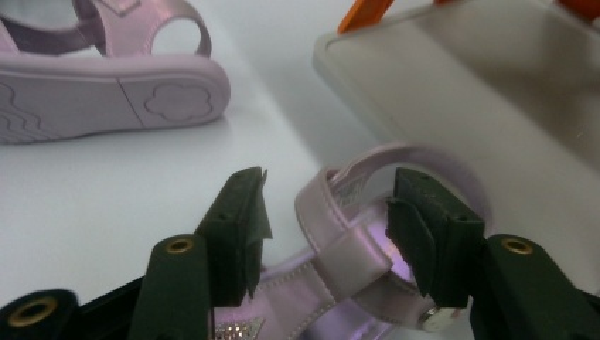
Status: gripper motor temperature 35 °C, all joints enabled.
Q1. So how far away from us is the spot at (419,322) in this picture? Tell me briefly.
A1. About 8.5 centimeters.

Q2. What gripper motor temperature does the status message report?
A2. The gripper motor temperature is reported as 35 °C.

Q3. Farther one, the spot at (409,126) or the heel strap at (321,208)? Tell me briefly.
A3. the spot at (409,126)

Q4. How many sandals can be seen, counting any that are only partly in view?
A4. Two

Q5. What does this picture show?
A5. A black two-fingered gripper is positioned around the strap of a shiny lilac sandal on a white surface, with another sandal and a pale flat object with orange parts nearby.

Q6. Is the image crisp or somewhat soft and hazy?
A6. Somewhat soft and hazy

Q7. The spot at (268,50) farther than the spot at (78,74) by? Tell me briefly.
A7. It's 10.5 centimeters farther away.

